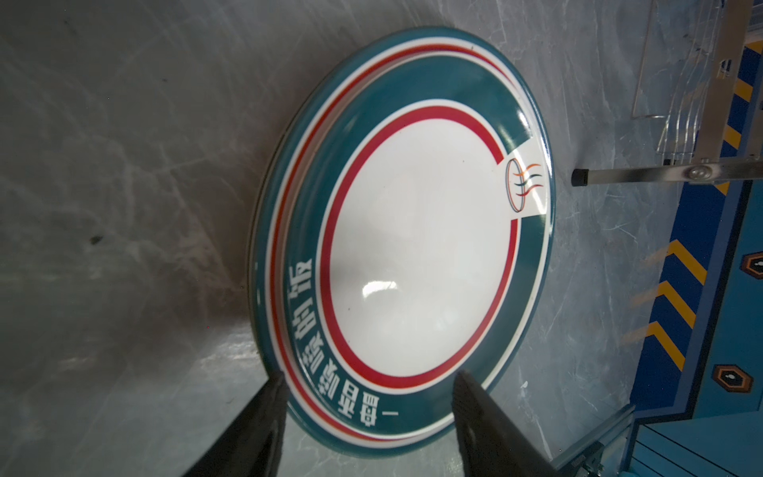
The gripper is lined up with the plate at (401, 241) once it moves 0.014 meters right and 0.023 meters up.
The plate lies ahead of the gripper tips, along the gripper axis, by 0.059 meters.
